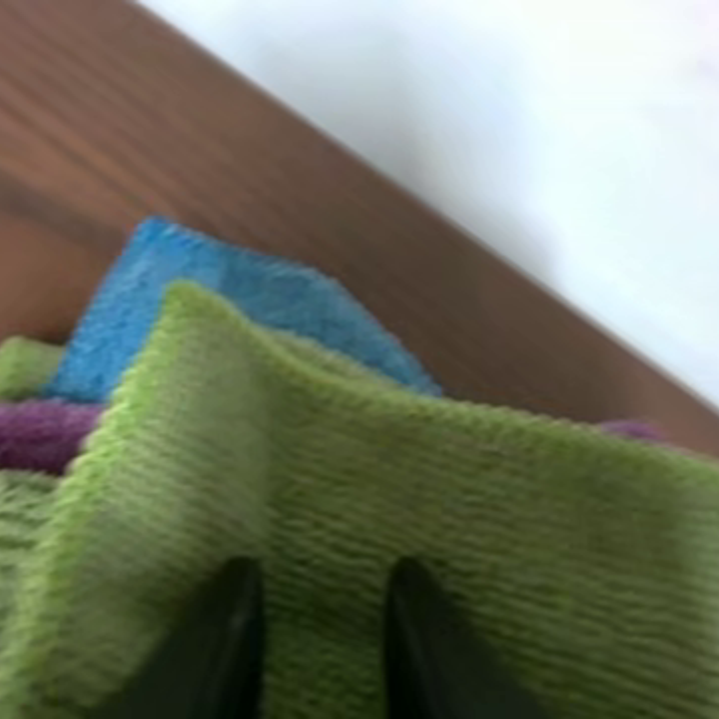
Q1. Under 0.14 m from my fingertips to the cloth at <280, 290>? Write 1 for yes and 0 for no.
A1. 1

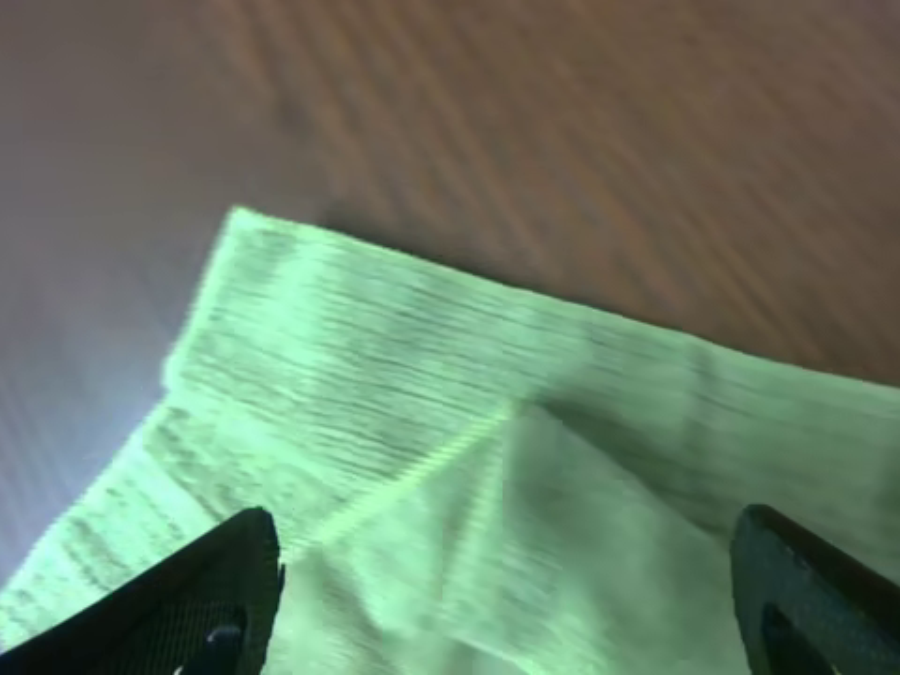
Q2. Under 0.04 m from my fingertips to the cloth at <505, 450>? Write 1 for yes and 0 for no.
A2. 0

